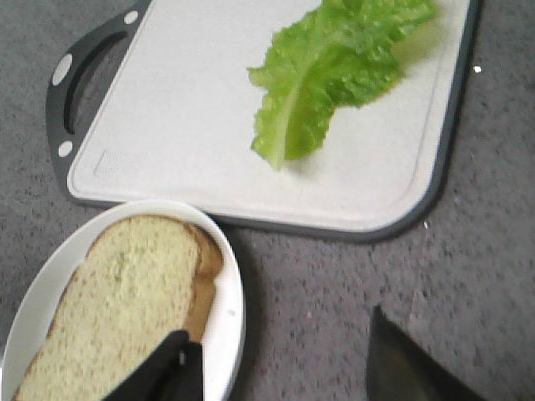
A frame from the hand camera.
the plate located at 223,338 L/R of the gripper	left
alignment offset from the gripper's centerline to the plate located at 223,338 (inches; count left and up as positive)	(+1.3, -3.6)
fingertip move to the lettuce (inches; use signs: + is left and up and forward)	(-1.4, +2.4, +9.9)
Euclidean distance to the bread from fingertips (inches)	8.5
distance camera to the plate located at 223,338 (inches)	11.3
